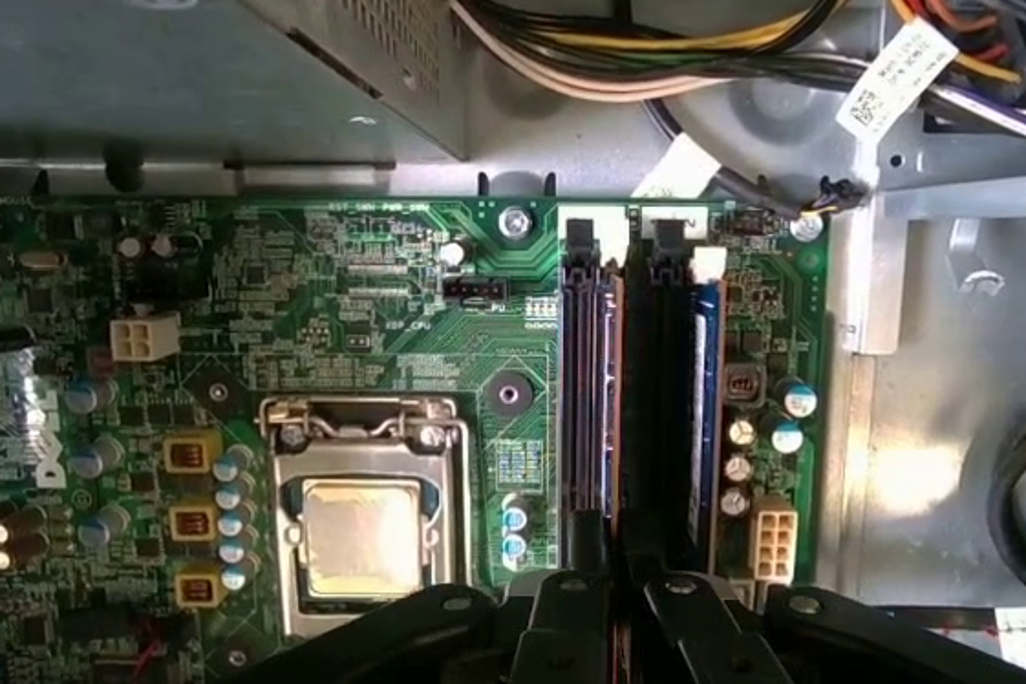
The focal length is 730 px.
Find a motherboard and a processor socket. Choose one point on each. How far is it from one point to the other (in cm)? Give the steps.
Motherboard: pixel (266, 416), depth: about 18.4 cm
Processor socket: pixel (370, 483), depth: about 18.6 cm
Offset across the image: about 3.1 cm
Depth offset = 18.6 - 18.4 = 0.2 cm
Straight-line distance = sqrt(offset across the image^2 + depth offset^2) = sqrt(3.1^2 + 0.2^2) = 3.1 cm
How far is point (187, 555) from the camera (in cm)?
19.2
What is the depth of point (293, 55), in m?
0.069
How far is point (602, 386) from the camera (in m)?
0.169
